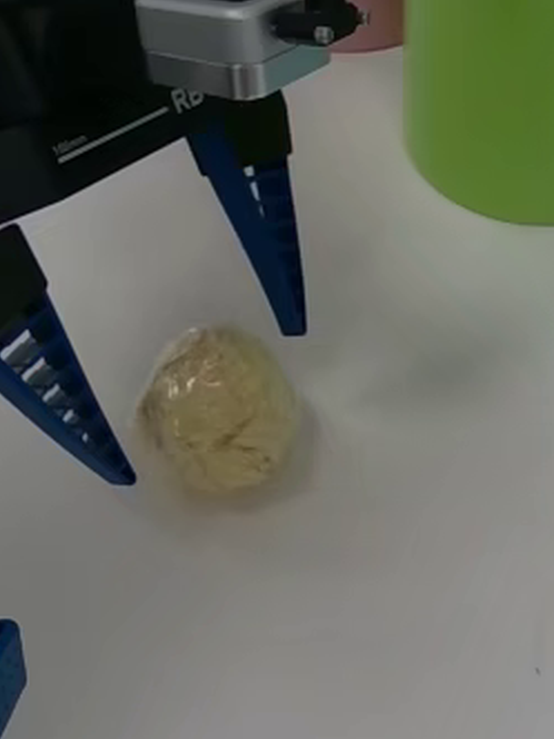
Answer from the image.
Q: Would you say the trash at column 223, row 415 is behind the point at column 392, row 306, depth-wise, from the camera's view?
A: No.
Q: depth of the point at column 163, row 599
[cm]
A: The depth is 34.6 centimeters.
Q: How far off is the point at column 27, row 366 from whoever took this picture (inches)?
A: 10.2 inches from the camera.
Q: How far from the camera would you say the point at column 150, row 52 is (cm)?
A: Roughly 21.9 centimeters from the viewpoint.
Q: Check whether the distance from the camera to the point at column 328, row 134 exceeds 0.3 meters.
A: Yes.
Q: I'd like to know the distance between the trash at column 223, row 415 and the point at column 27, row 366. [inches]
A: 3.8 inches
